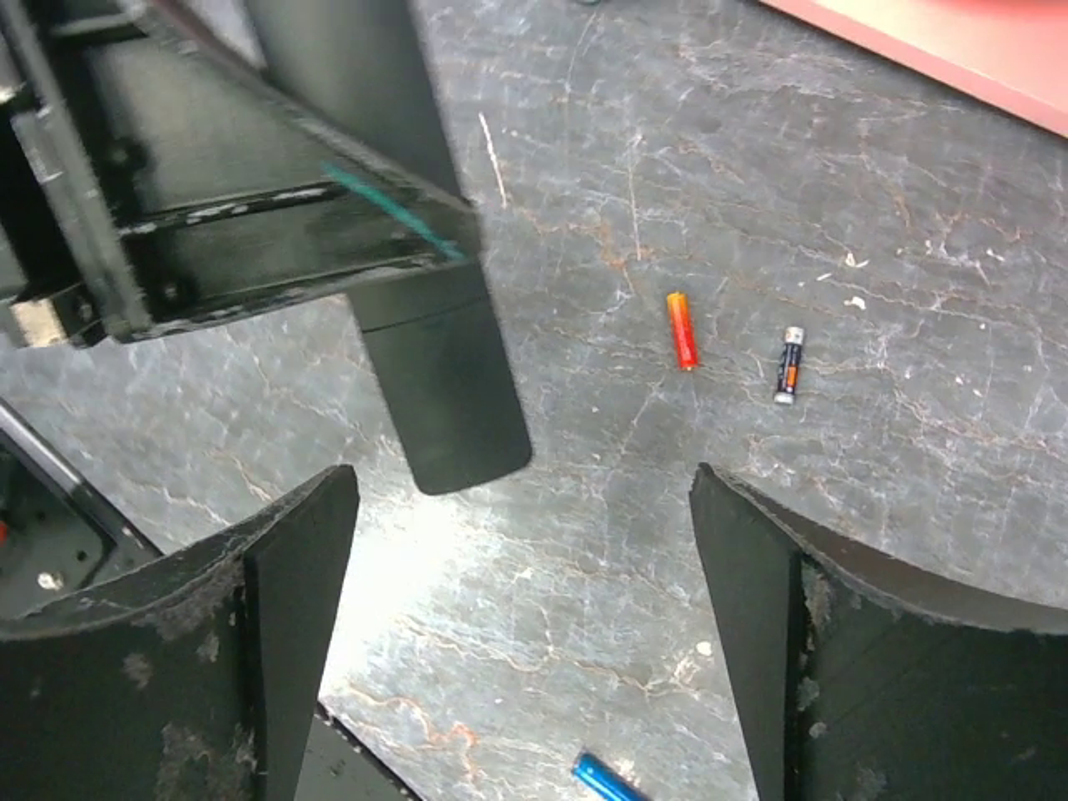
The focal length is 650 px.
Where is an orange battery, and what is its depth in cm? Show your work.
Pixel: (676, 301)
Edges: (676, 292), (689, 369)
Span in the image = sqrt((689 - 676)**2 + (369 - 292)**2) = 78 px
Real span ~ 4.4 cm
Depth = focal length * real span / span in the image = 650 * 4.4 / 78 = 36.7 cm
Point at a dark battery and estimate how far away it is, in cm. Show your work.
Pixel: (795, 334)
Edges: (783, 402), (795, 328)
Span in the image = sqrt((795 - 783)**2 + (402 - 328)**2) = 75 px
Real span ~ 4.1 cm
Depth = focal length * real span / span in the image = 650 * 4.1 / 75 = 35.5 cm
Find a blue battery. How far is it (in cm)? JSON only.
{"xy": [594, 775], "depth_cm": 32.0}
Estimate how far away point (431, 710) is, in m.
0.343
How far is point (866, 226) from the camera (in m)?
0.364
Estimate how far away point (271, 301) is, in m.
0.155
